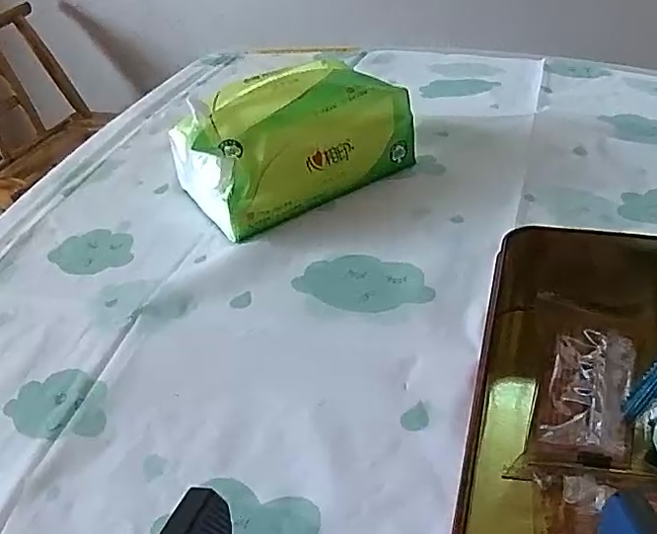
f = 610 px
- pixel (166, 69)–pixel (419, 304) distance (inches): 55.1
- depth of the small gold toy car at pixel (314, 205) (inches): not in frame
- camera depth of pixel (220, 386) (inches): 10.5
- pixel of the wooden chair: (9, 104)
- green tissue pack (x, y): (295, 158)
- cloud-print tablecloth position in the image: (122, 380)
